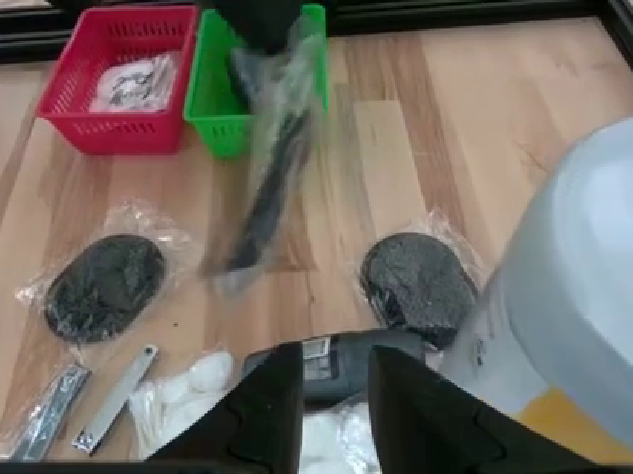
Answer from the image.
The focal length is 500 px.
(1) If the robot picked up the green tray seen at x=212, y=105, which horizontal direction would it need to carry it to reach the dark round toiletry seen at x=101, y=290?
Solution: left
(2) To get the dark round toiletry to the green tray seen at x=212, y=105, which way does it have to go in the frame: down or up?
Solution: up
